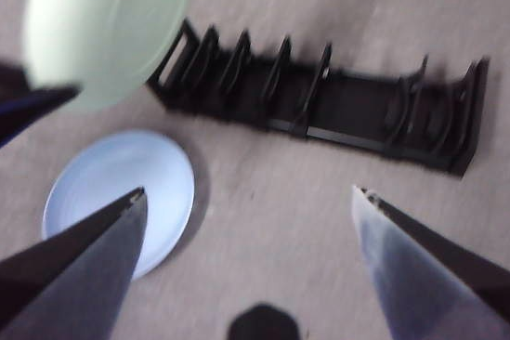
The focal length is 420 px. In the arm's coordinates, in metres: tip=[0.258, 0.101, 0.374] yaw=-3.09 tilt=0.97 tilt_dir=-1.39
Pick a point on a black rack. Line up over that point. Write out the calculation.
Black rack: at (411, 118)
Where the gripper would land: (317, 336)
Offset right in the picture: about 0.128 m
Offset up in the picture: about 0.220 m
Picture right, in the arm's axes = (cos(yaw), sin(yaw)) = (cos(-3.09), sin(-3.09)) = (-0.999, -0.052)
Picture up, in the arm's axes = (-sin(yaw), cos(yaw)) = (0.052, -0.999)
Move = offset right * picture right + offset up * picture up = 0.128 * (-0.999, -0.052) + 0.220 * (0.052, -0.999) = (-0.116, -0.226) m
Target = tip + move = (0.258, 0.101) + (-0.116, -0.226) = (0.142, -0.125) m
Distance to move = sqrt((-0.116)^2 + (-0.226)^2) = 0.254 m
Already lined up (within 0.02 m)? 0.254 >= 0.02, so no
